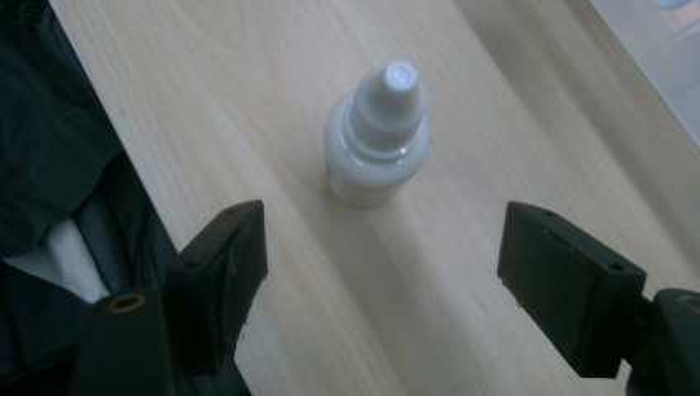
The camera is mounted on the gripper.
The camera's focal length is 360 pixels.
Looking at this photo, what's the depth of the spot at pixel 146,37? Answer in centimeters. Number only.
16

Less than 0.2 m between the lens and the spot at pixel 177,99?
yes

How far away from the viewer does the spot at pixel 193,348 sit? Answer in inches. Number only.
3

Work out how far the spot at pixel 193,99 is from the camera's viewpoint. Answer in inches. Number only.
6

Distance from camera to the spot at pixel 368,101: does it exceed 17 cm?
no

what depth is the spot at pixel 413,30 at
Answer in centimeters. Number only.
16

